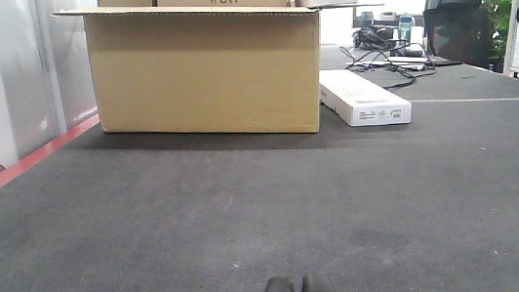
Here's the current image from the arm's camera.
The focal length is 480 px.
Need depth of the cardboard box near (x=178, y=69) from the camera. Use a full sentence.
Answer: The camera is separated from the cardboard box near (x=178, y=69) by 0.945 meters.
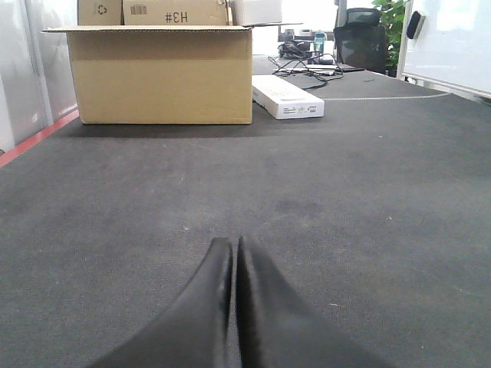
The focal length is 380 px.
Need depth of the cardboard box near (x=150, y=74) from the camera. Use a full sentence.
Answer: The camera is separated from the cardboard box near (x=150, y=74) by 0.945 meters.
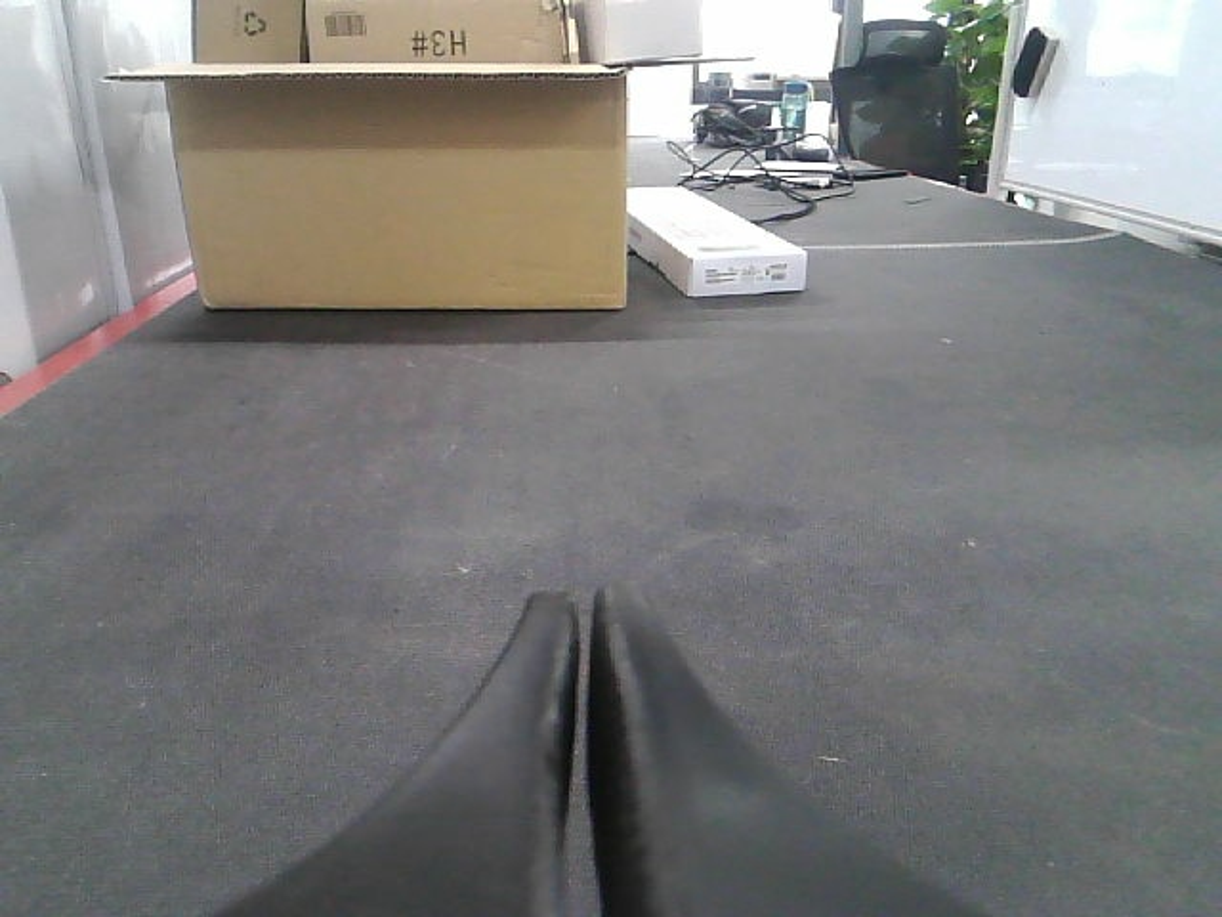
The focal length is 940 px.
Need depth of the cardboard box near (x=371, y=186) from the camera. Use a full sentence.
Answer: The camera is separated from the cardboard box near (x=371, y=186) by 0.945 meters.
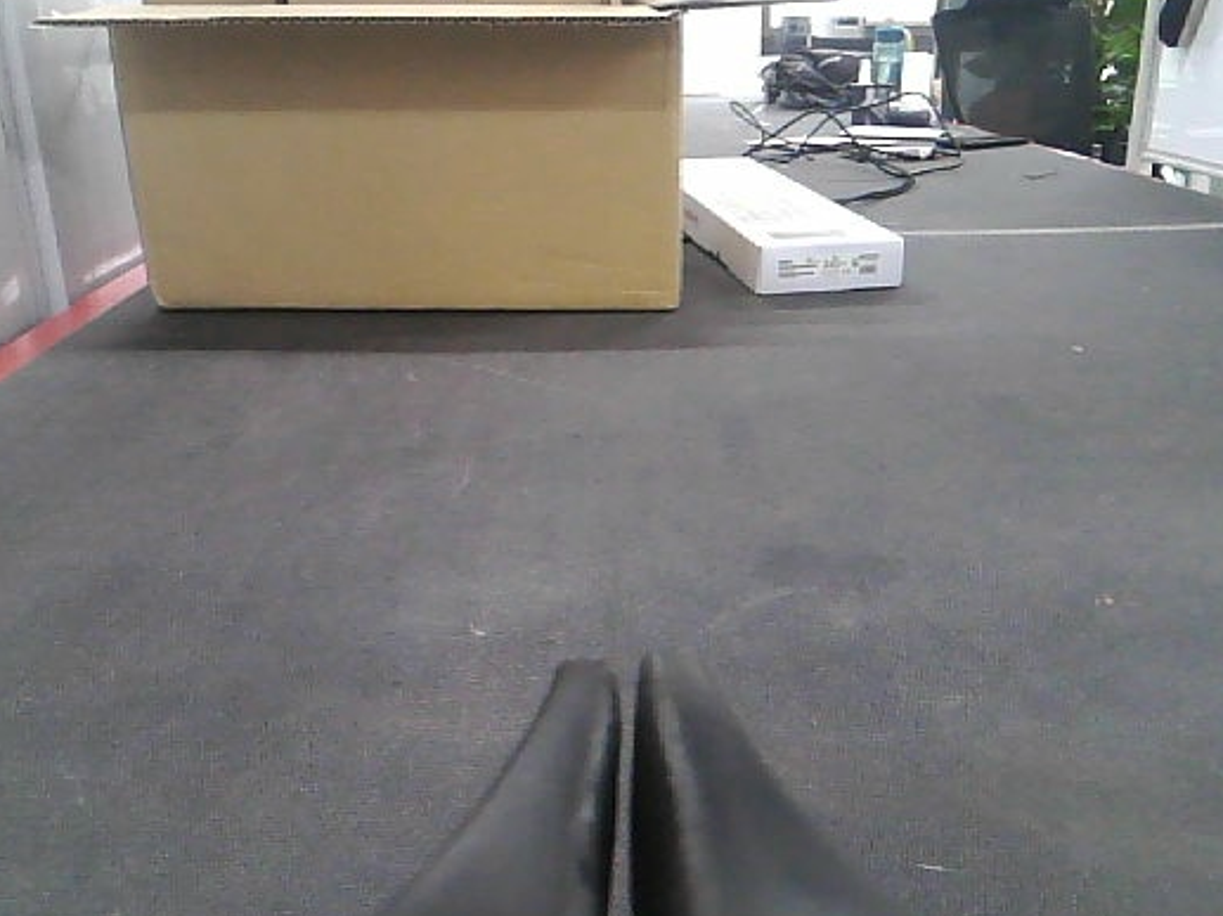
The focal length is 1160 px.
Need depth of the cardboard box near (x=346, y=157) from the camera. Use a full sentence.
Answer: The camera is separated from the cardboard box near (x=346, y=157) by 0.945 meters.
